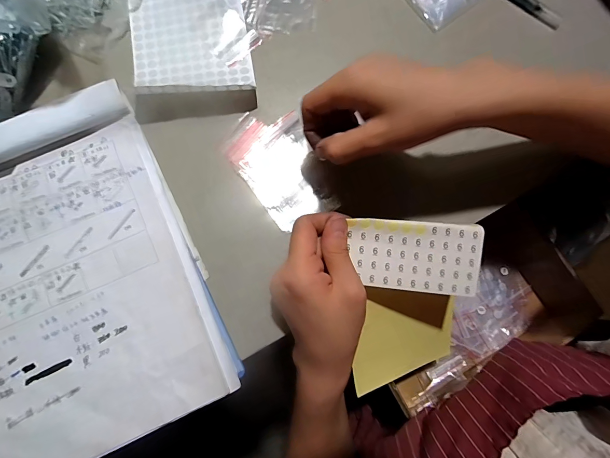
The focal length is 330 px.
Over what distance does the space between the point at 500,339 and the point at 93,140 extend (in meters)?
0.52

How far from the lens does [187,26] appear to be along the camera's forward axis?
356 millimetres

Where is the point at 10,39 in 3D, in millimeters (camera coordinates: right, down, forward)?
(-271, -175, 300)

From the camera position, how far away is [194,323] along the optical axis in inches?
11.64

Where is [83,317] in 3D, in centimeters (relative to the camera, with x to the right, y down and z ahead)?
(-20.1, 8.0, 29.6)

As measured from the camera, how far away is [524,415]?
0.708 feet

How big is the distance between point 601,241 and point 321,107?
710mm

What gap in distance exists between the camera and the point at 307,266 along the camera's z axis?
0.24 meters

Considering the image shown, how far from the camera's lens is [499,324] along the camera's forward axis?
1.379 ft

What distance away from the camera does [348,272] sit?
251mm

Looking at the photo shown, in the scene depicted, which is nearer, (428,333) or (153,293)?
(153,293)

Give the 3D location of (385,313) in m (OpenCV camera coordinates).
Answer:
(0.082, 0.085, 0.330)

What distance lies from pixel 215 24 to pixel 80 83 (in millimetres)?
157

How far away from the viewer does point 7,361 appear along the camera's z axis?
0.29m

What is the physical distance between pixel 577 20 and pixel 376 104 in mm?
328

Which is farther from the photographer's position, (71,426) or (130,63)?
(130,63)

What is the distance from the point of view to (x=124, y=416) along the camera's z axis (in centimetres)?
28.1

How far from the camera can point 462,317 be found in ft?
1.37

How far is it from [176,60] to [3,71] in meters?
0.15

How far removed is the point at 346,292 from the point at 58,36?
1.317 ft

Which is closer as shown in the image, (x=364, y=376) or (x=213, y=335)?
(x=213, y=335)
